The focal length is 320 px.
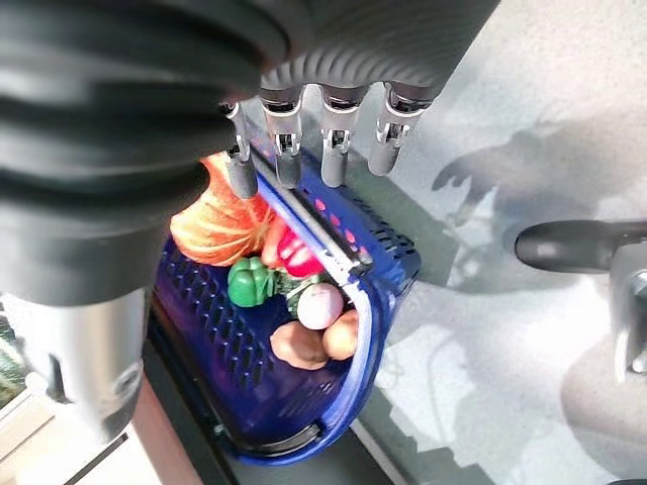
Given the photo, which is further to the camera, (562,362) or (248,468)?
(562,362)

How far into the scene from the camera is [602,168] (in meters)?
0.456

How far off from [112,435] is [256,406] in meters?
0.402

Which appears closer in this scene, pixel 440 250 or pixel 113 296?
pixel 113 296

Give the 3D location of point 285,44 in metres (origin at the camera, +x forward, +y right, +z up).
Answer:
(0.063, -0.004, 0.041)

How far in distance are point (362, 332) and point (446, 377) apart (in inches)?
17.59

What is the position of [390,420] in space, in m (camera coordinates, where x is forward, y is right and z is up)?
(0.702, 0.179, -0.350)

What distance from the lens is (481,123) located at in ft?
1.703

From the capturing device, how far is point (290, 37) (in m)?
0.062

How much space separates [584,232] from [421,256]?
0.751 feet

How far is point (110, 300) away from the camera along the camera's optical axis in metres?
0.059

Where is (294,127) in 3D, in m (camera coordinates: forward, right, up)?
(0.146, -0.006, 0.059)

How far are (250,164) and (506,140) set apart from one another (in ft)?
1.657

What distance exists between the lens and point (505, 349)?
1.858 ft

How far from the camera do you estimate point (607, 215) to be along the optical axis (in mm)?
463

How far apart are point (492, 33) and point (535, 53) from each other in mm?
69

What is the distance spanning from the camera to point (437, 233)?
0.573m

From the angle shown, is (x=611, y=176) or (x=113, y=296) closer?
(x=113, y=296)

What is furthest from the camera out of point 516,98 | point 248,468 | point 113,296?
point 516,98

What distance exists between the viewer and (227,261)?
53.2cm

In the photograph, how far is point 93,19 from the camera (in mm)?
38

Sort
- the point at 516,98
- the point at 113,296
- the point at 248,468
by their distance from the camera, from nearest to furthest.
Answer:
the point at 113,296 → the point at 248,468 → the point at 516,98

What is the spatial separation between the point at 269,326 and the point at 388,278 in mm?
308
